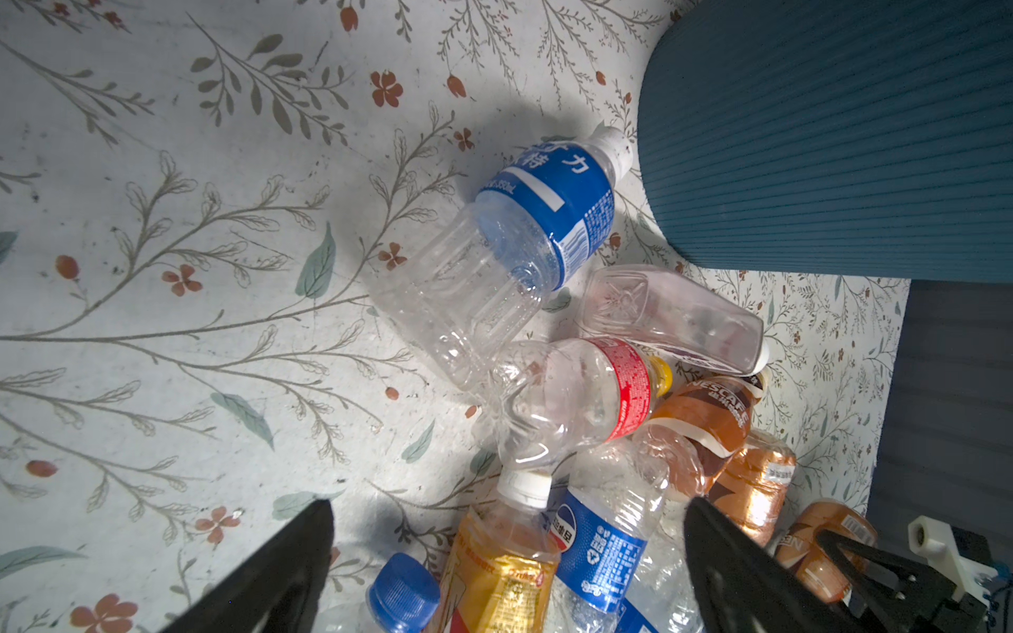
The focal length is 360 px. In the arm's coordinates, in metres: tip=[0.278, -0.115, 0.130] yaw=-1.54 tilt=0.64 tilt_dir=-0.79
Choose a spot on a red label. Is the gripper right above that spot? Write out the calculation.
Red label: pixel (628, 363)
Spot straight below the gripper: (399, 405)
Gap right in the picture ≈ 0.120 m
Gap up in the picture ≈ 0.020 m
Picture right, in the arm's axes = (cos(yaw), sin(yaw)) = (cos(-1.54), sin(-1.54)) = (0.031, -1.000)
Picture up, in the arm's axes = (-sin(yaw), cos(yaw)) = (1.000, 0.031)
Move = gap right · picture right + gap up · picture up = 0.120 · (0.031, -1.000) + 0.020 · (1.000, 0.031) = (0.024, -0.119) m
Target = tip + move = (0.278, -0.115) + (0.024, -0.119) = (0.302, -0.234) m
Length of the move = √(0.024² + (-0.119)²) = 0.121 m
Lined up (within 0.02 m)? 0.121 ≥ 0.02, so no
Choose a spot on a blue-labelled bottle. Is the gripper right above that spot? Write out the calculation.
Blue-labelled bottle: pixel (497, 295)
Spot straight below the gripper: (399, 405)
Gap right in the picture ≈ 0.028 m
Gap up in the picture ≈ 0.057 m
Picture right, in the arm's axes = (cos(yaw), sin(yaw)) = (cos(-1.54), sin(-1.54)) = (0.031, -1.000)
Picture up, in the arm's axes = (-sin(yaw), cos(yaw)) = (1.000, 0.031)
Move = gap right · picture right + gap up · picture up = 0.028 · (0.031, -1.000) + 0.057 · (1.000, 0.031) = (0.058, -0.026) m
Target = tip + move = (0.278, -0.115) + (0.058, -0.026) = (0.336, -0.141) m
Length of the move = √(0.058² + (-0.026)²) = 0.064 m
Lined up (within 0.02 m)? 0.064 ≥ 0.02, so no
